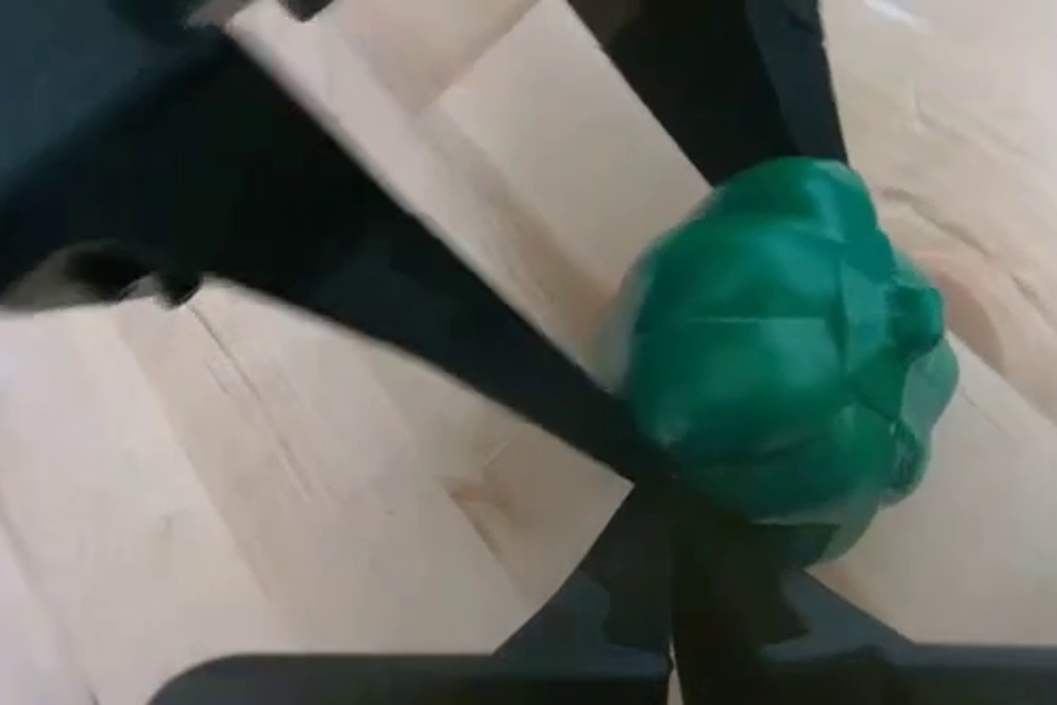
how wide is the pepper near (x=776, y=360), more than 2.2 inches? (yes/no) No.
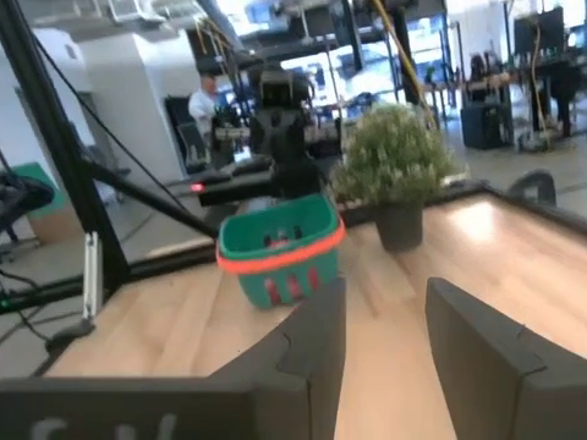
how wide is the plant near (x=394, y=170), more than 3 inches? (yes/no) Yes.
